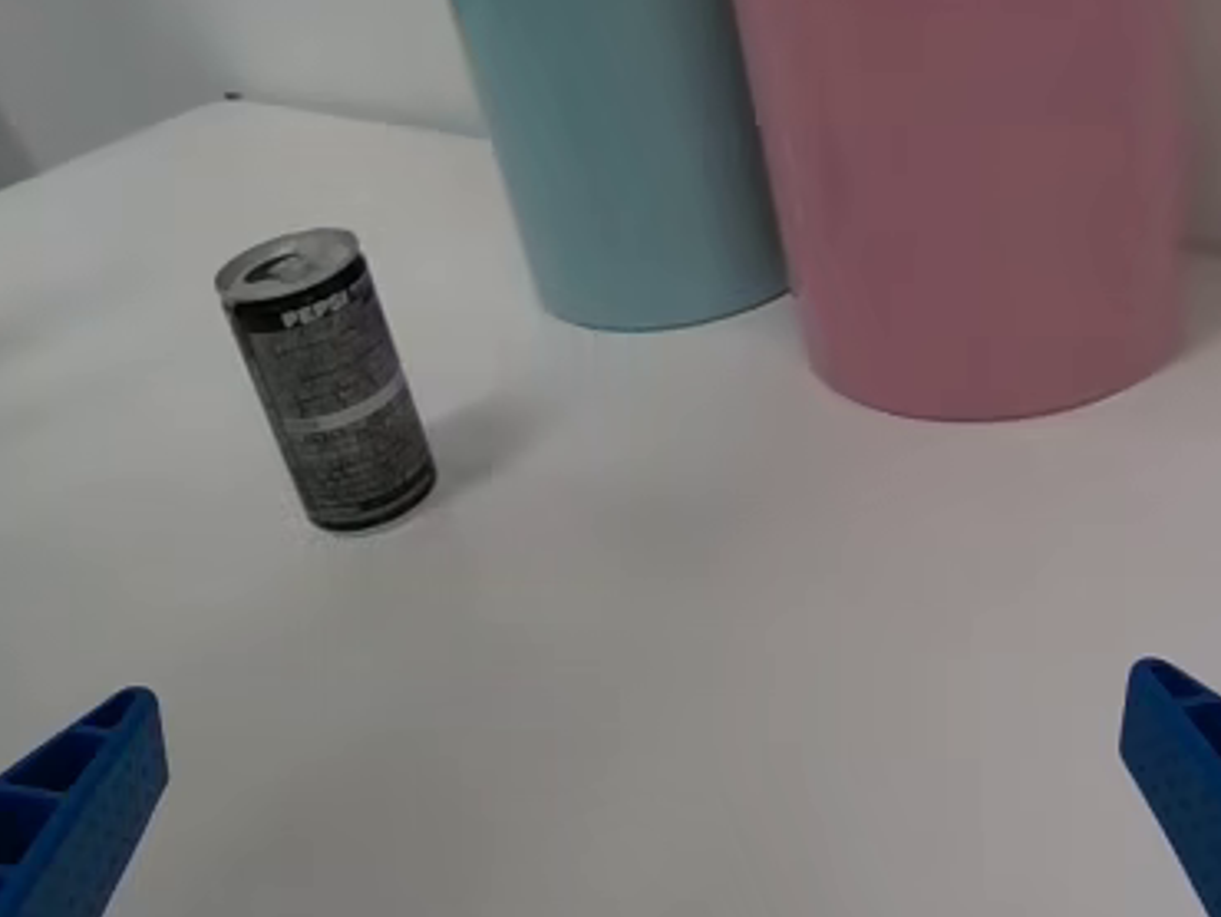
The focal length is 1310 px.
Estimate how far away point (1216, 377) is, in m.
0.457
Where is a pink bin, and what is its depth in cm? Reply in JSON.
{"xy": [961, 11], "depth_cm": 39.1}
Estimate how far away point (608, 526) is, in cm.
45.5
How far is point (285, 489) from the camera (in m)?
0.520
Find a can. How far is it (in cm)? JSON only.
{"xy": [311, 324], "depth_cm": 44.2}
